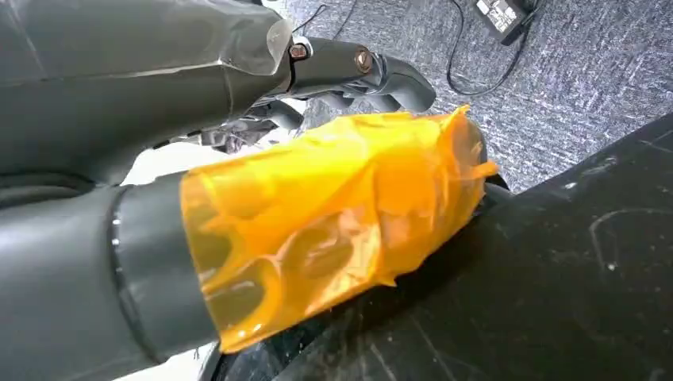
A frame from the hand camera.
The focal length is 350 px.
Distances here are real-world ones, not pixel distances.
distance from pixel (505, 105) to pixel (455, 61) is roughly 13.9 centimeters
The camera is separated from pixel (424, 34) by 69.8 centimeters.
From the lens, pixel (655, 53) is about 41.5 centimeters away.
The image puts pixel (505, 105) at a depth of 55.6 centimeters.
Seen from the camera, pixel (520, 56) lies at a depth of 54.2 centimeters.
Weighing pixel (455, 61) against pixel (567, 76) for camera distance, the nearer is pixel (567, 76).
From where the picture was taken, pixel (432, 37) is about 68.2 centimeters away.
